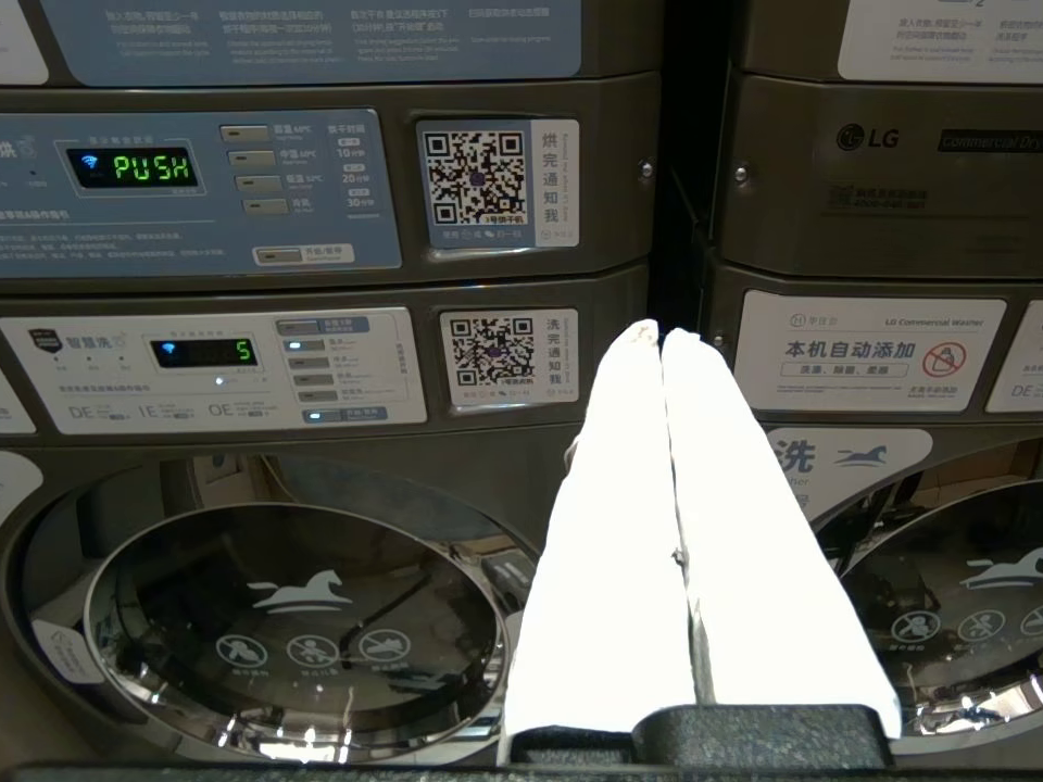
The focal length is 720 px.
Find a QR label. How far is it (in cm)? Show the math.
Position in the image: (510, 349)
Edge pixels: (446, 360), (578, 357)
Size in the image = sqrt((578 - 446)**2 + (360 - 357)**2) = 132 px
Real size ~ 10.1 cm
Distance from the camera = focal length * real size / size in the image = 720 * 10.1 / 132 = 55.1 cm
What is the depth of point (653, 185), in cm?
50.5
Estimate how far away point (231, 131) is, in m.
0.422
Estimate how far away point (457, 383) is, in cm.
55.7
